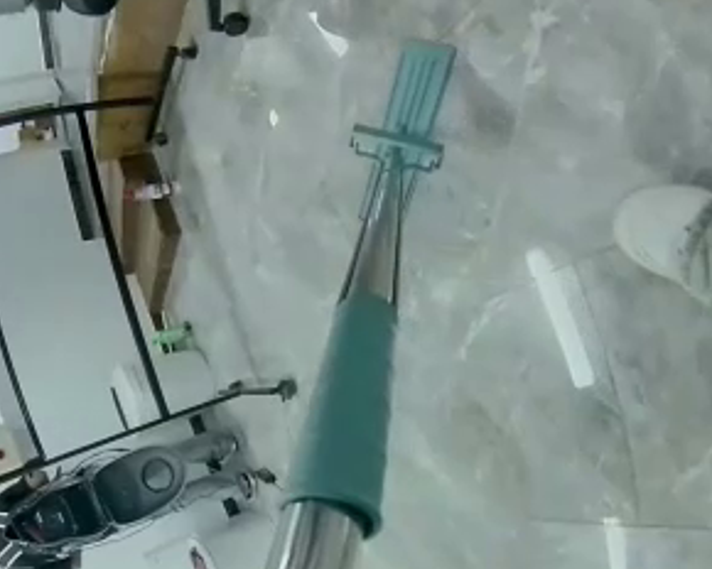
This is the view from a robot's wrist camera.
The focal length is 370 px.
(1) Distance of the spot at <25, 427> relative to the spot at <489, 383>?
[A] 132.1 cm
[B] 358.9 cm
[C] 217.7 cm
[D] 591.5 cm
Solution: A
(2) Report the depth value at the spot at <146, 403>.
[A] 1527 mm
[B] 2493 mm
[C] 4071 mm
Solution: A
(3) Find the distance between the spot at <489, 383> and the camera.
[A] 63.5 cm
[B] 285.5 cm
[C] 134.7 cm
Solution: A
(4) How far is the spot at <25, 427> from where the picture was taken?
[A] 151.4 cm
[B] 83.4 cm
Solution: B
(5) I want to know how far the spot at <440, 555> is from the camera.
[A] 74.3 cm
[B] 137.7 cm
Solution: A
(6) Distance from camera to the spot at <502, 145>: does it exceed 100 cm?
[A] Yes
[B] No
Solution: B
